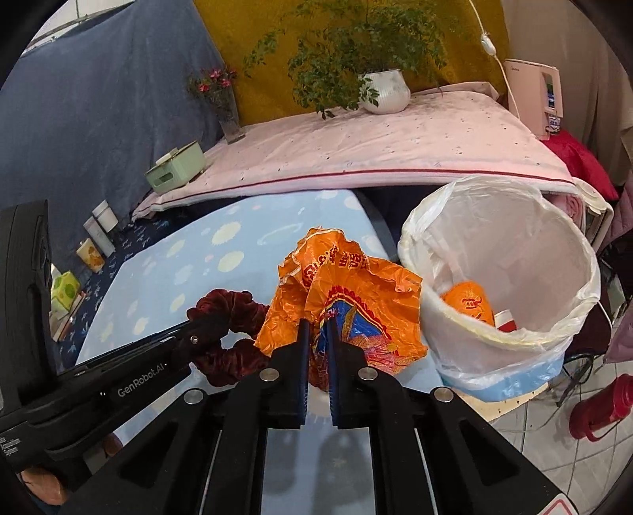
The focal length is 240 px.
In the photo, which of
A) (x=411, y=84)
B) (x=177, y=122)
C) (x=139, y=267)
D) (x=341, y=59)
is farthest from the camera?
(x=177, y=122)

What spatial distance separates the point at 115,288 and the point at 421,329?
2.234 ft

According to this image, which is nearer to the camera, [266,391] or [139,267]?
[266,391]

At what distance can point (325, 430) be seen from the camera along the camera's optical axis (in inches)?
6.19

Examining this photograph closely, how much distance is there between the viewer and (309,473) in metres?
0.134

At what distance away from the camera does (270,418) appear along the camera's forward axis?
64 mm

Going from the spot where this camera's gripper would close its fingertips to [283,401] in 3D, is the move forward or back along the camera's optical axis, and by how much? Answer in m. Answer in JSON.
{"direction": "back", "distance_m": 0.060}

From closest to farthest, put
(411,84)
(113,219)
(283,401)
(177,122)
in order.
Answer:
(283,401), (411,84), (113,219), (177,122)

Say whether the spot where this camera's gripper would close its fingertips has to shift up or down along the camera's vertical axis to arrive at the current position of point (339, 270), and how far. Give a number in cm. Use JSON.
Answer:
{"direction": "up", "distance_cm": 3.4}

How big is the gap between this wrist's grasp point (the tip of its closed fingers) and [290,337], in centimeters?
1.7

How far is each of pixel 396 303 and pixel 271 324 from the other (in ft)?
0.254

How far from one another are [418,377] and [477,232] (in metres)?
0.274

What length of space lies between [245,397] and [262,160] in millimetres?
600

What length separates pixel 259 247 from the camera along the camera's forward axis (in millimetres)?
355

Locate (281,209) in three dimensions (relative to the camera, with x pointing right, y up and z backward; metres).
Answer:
(-0.064, 0.099, -0.417)

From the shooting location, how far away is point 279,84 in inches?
34.81

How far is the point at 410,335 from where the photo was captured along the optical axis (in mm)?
142

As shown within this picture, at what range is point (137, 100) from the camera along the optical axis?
2.237ft

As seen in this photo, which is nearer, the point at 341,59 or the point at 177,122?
the point at 341,59

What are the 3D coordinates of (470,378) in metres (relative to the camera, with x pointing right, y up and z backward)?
(0.136, -0.099, -0.171)

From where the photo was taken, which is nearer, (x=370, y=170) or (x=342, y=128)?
(x=370, y=170)

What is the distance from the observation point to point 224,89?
861mm

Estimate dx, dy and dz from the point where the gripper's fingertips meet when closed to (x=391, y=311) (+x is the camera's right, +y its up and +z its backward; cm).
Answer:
(4.5, 0.8, -1.9)

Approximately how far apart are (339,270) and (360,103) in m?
0.710

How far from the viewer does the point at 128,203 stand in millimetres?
832

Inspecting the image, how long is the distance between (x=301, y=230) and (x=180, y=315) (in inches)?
8.40

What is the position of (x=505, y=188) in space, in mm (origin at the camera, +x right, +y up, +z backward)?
(264, 110, -258)
